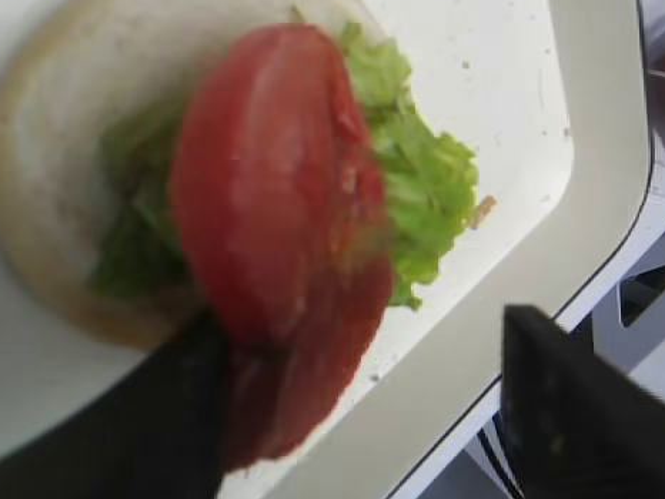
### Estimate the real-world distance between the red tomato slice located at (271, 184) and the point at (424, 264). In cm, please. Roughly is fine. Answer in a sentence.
The segment joining the red tomato slice located at (271, 184) and the point at (424, 264) has a length of 7 cm.

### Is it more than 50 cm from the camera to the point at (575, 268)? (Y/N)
N

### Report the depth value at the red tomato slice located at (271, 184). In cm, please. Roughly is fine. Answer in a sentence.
The estimated depth of the red tomato slice located at (271, 184) from the camera is 10 cm.

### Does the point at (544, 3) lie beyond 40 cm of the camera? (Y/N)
N

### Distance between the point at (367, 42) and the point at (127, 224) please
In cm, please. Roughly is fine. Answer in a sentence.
The distance separating the point at (367, 42) and the point at (127, 224) is roughly 6 cm.

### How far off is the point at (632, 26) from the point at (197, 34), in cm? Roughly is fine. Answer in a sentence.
The estimated distance from the point at (632, 26) to the point at (197, 34) is 13 cm.

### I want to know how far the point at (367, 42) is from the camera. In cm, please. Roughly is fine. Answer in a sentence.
The distance between the lens and the point at (367, 42) is 14 cm.

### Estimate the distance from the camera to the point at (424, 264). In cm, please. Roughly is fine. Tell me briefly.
The scene depth at the point at (424, 264) is 16 cm.

